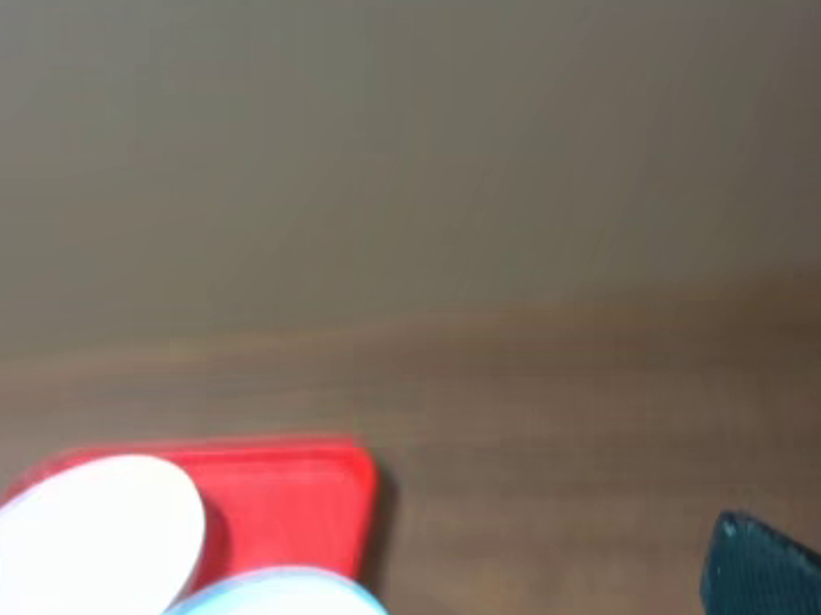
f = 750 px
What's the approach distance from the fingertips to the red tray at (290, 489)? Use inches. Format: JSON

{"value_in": 13.1}

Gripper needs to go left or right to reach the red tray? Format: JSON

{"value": "left"}

